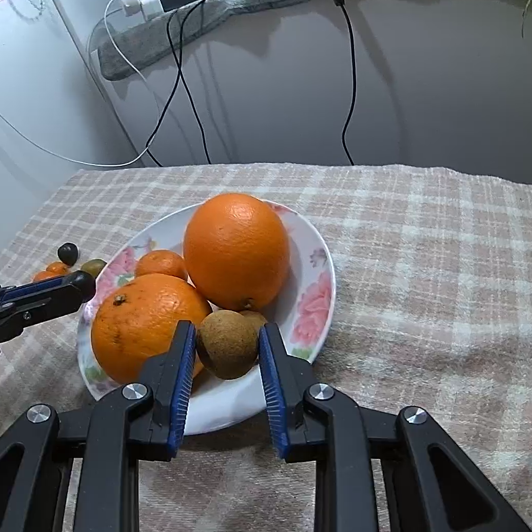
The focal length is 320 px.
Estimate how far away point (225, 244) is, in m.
0.168
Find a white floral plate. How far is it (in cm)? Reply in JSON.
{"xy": [318, 297], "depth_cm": 16.8}
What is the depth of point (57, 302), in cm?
17.3
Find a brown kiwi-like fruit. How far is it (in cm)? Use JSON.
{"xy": [227, 346], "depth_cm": 11.9}
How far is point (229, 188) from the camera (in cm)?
32.5
